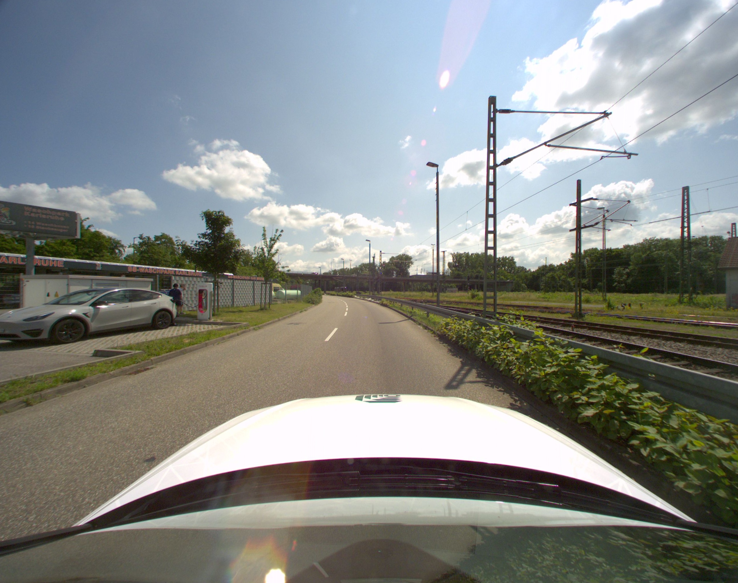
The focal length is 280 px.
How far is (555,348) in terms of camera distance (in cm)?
375

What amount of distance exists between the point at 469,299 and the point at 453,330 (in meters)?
37.8

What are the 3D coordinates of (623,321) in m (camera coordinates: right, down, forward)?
(13.57, 1.69, 15.07)

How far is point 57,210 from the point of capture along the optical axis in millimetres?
12888

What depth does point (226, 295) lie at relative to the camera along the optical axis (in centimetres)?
2004

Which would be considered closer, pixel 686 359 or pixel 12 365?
pixel 12 365

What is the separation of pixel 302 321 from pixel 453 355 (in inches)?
382

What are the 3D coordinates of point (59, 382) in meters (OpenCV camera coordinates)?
(-5.14, 1.50, 4.51)

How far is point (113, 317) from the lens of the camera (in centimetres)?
916

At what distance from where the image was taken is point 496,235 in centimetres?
856

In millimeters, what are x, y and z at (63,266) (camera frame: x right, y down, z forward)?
(-26516, -1938, 23574)

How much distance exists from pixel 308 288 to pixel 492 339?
3939 centimetres

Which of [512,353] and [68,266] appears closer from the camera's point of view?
[512,353]

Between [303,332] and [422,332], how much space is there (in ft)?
14.6

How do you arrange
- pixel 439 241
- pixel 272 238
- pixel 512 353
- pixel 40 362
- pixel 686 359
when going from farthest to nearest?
1. pixel 272 238
2. pixel 439 241
3. pixel 686 359
4. pixel 40 362
5. pixel 512 353

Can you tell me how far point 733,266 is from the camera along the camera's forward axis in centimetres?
2223

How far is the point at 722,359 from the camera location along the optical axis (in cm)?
692

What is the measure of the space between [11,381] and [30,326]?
4588mm

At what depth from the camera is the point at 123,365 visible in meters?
5.65

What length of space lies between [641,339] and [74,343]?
1825 centimetres

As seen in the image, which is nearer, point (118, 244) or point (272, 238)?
point (272, 238)

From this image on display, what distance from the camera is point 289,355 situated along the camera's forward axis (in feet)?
21.9

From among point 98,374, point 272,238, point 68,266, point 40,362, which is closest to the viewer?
point 98,374
